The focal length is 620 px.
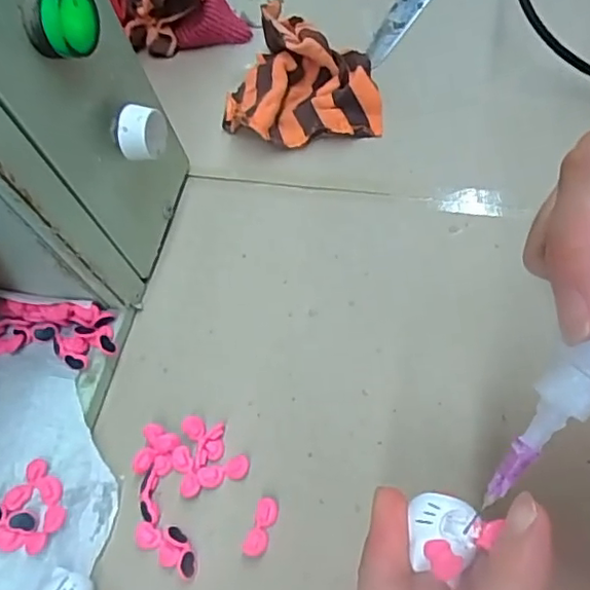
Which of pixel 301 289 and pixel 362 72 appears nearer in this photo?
pixel 301 289

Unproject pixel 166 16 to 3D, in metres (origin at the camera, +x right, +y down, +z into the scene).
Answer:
(-0.088, -0.190, 0.426)

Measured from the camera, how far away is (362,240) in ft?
1.131

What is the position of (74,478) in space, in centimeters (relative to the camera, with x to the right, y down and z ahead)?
(-10.2, 8.5, 29.7)

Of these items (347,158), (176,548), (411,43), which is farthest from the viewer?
(411,43)

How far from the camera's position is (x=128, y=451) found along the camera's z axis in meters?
0.306

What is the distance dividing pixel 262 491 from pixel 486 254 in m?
0.168

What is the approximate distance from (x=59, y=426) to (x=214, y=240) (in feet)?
0.420

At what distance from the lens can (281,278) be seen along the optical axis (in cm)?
34.1

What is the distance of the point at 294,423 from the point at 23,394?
5.24 inches

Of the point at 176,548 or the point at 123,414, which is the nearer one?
the point at 176,548

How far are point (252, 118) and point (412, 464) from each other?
220mm

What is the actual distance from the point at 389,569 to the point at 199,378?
0.166 m

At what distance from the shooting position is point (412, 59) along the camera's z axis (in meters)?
0.411

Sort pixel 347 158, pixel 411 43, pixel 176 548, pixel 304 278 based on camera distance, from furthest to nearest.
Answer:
pixel 411 43 → pixel 347 158 → pixel 304 278 → pixel 176 548

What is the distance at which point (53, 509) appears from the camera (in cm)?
28.7

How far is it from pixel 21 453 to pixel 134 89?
18.0cm

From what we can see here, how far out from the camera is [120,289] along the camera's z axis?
1.060 ft

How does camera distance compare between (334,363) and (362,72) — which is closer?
(334,363)

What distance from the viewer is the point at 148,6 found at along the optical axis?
16.67 inches

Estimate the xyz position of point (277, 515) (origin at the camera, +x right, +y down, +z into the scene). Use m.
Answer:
(-0.008, 0.098, 0.279)

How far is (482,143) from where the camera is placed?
14.38 inches

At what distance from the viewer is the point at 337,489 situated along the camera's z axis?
0.281 m
